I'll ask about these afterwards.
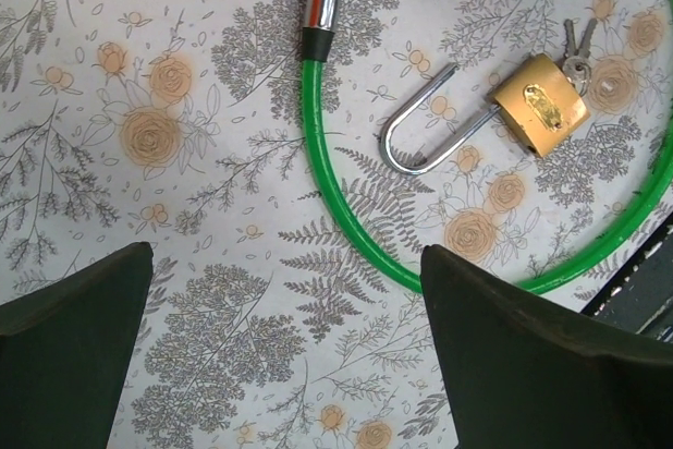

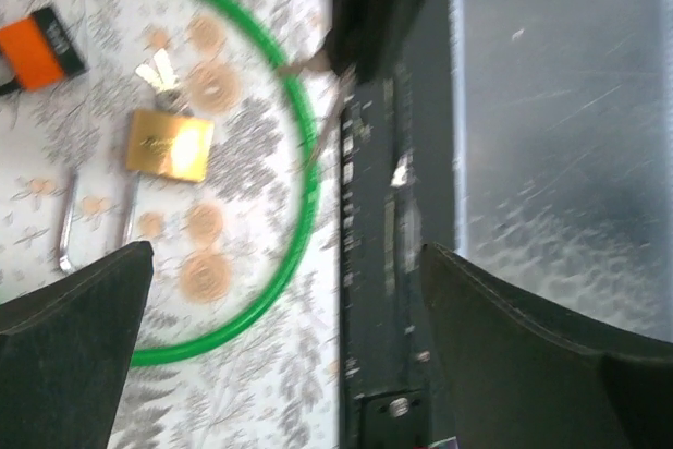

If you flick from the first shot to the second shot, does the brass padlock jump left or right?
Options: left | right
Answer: left
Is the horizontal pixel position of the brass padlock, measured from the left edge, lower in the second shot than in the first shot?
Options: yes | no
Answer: yes
